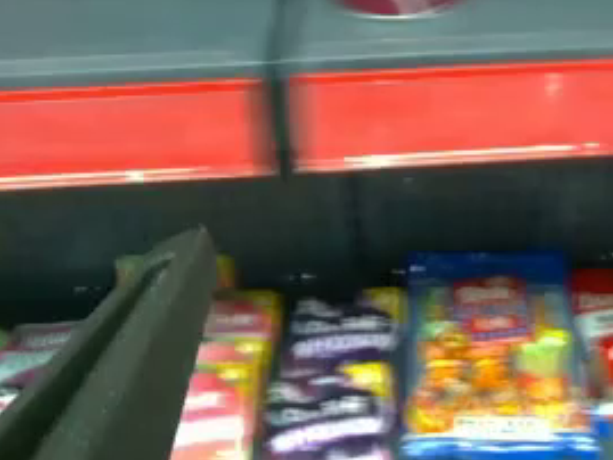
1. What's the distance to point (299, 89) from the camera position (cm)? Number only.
31.8
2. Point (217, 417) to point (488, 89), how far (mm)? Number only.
445
